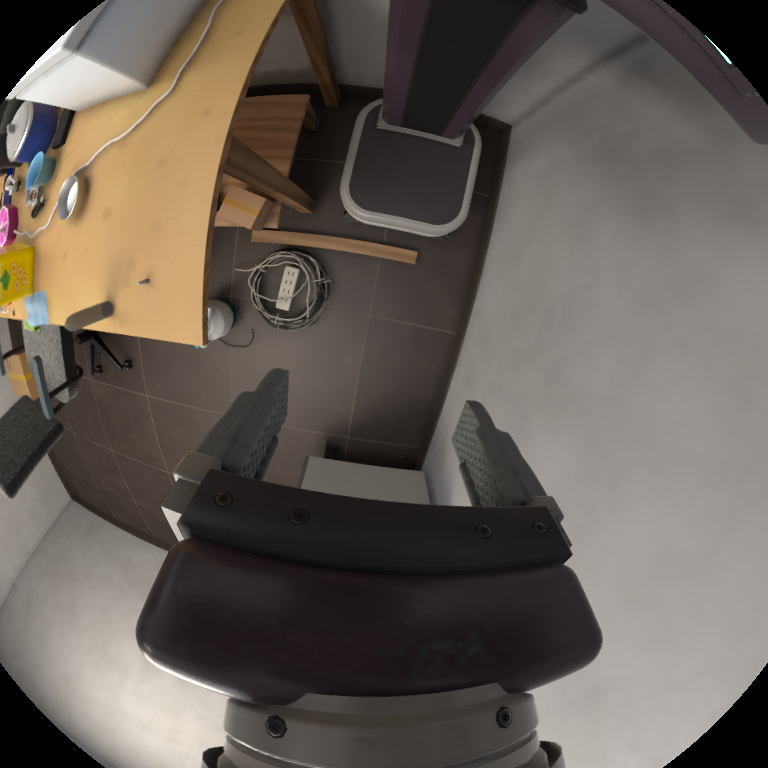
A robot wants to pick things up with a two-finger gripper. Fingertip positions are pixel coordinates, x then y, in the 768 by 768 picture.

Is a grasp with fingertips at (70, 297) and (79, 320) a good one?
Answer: No

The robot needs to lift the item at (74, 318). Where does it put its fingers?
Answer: [[78, 302], [83, 337]]

